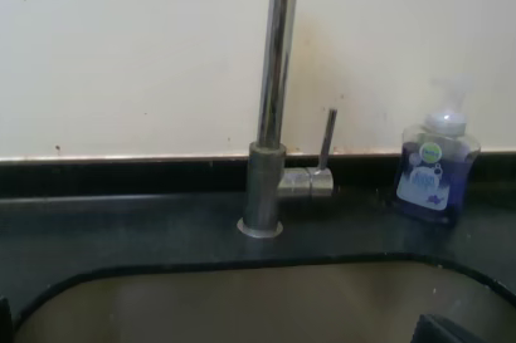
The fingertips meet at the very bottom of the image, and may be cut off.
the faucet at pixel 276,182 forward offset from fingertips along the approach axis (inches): 11.4
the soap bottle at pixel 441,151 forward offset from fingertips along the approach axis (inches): 13.7
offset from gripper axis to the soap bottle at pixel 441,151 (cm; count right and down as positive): (24.6, 10.7)
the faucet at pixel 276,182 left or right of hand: right
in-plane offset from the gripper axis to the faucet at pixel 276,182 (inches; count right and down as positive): (2.3, 4.6)
